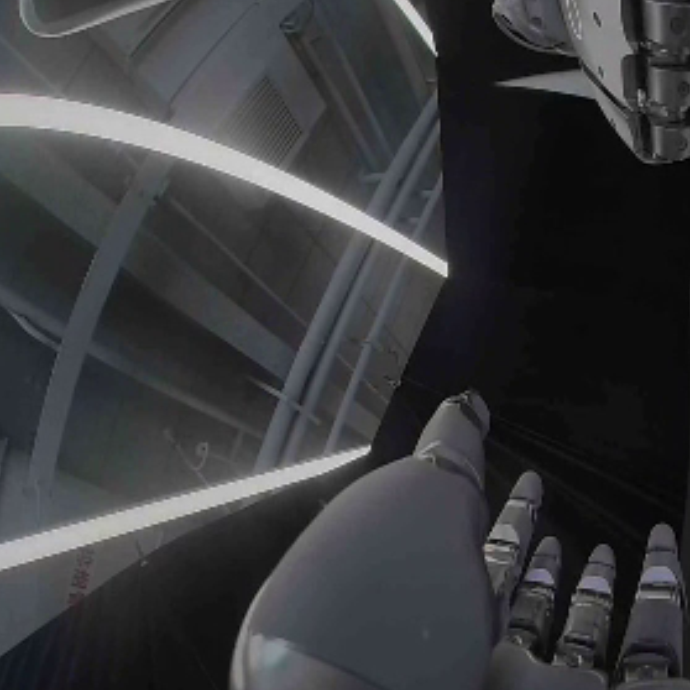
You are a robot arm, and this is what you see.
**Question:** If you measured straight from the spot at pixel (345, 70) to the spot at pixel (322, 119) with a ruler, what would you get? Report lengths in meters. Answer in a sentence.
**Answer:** Between the spot at pixel (345, 70) and the spot at pixel (322, 119), the distance is 0.40 m.

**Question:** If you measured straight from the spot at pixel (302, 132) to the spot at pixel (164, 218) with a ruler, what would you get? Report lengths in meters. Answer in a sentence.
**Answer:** Between the spot at pixel (302, 132) and the spot at pixel (164, 218), the distance is 1.32 m.

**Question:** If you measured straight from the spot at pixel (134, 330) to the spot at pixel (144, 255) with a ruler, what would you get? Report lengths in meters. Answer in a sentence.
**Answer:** Between the spot at pixel (134, 330) and the spot at pixel (144, 255), the distance is 0.41 m.

